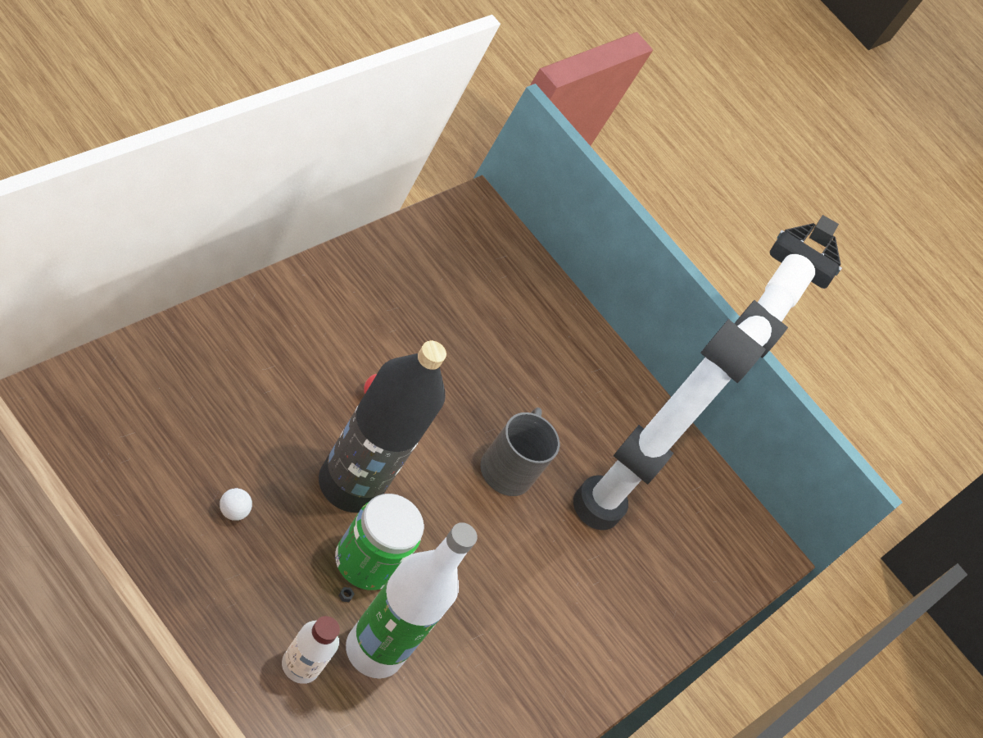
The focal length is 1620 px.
Prompt: Does point (53, 635) lie farther from the camera than the jar at (378, 540)?
Response: no

Prompt: From where this photo was taken, how far away is the bottle at (384, 428)? (Unit: centimetres) Just the number.
Response: 196

Prompt: What's the range from the camera to point (609, 519)? (Unit: centimetres) Just the number.
Response: 222

Prompt: Estimate the distance between the camera and point (341, 716). (Unit: centimetres) Just the number.
Response: 194

Prompt: Please determine how far apart point (352, 452) and the bottle at (384, 428) are. (Unit: centimetres) Just the number.
Response: 8

Prompt: Depth reading at point (352, 452)? (Unit: centimetres) Just the number.
Response: 202

